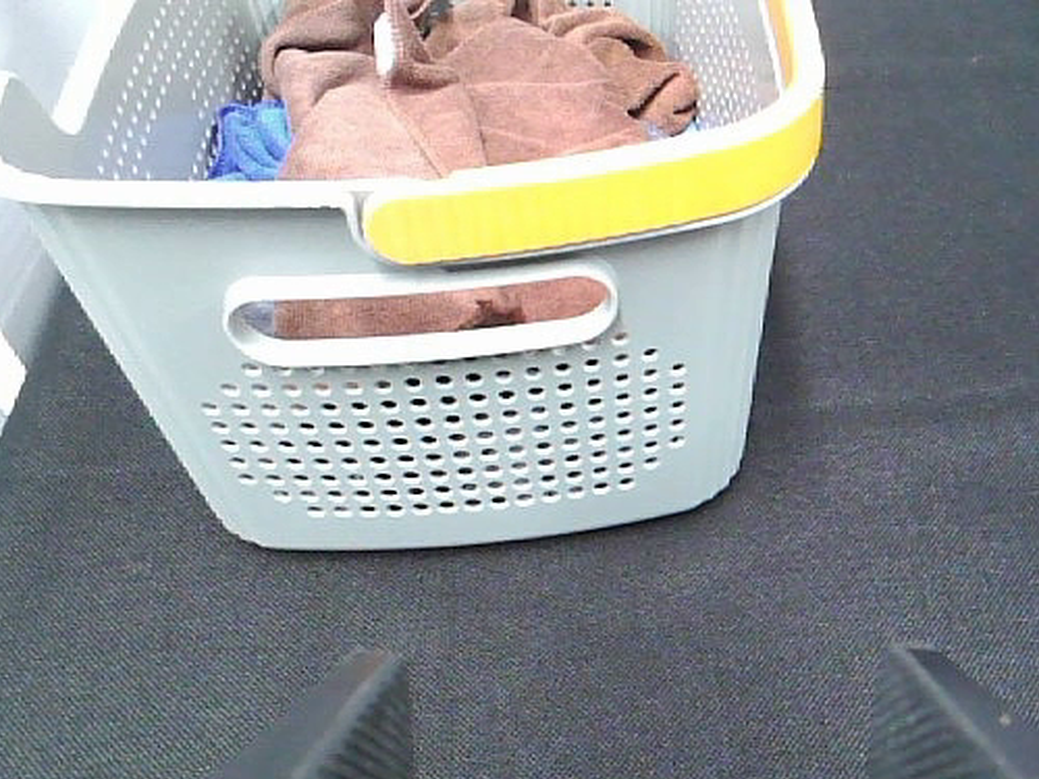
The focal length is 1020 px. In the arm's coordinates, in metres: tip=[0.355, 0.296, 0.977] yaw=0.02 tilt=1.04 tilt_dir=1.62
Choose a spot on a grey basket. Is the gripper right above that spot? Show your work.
Grey basket: at (497, 426)
Going straight down, the gripper lands: below the picture
Gap right in the picture ~ -0.053 m
Gap up in the picture ~ 0.189 m
Picture right, in the arm's axes = (cos(yaw), sin(yaw)) = (cos(0.02), sin(0.02)) = (1.000, 0.020)
Picture up, in the arm's axes = (-sin(yaw), cos(yaw)) = (-0.020, 1.000)
Move = gap right * picture right + gap up * picture up = -0.053 * (1.000, 0.020) + 0.189 * (-0.020, 1.000) = (-0.057, 0.188) m
Target = tip + move = (0.355, 0.296) + (-0.057, 0.188) = (0.298, 0.484) m
Length of the move = sqrt((-0.057)**2 + 0.188**2) = 0.196 m
Lined up (within 0.02 m)? 0.196 >= 0.02, so no
